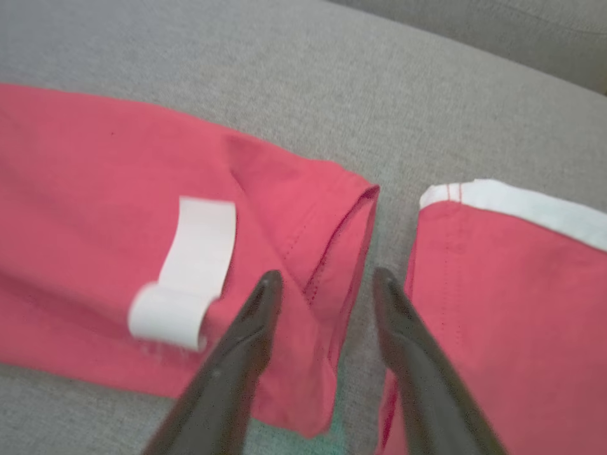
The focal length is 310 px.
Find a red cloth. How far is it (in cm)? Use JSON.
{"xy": [57, 170], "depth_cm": 14.3}
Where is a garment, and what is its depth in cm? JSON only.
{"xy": [571, 305], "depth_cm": 11.5}
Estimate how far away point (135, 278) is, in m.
0.122
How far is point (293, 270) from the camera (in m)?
0.127
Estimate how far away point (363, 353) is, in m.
0.139
